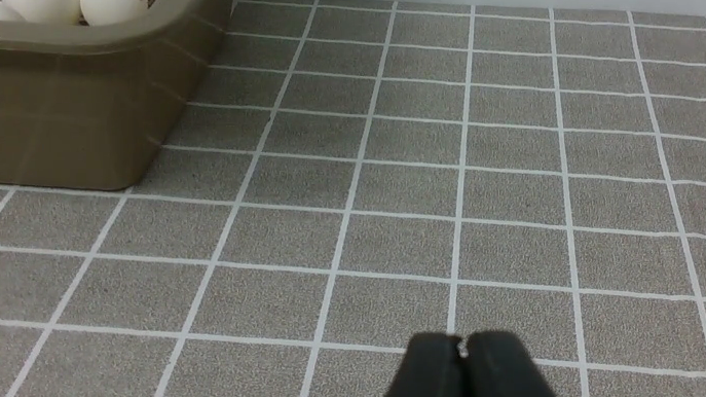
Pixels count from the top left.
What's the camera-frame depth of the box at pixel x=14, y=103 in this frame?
38 cm
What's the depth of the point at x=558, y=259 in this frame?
38 cm
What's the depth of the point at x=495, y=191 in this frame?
42 cm
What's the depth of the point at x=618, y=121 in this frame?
47 cm
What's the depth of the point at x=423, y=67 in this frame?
51 cm
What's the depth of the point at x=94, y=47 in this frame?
35 cm
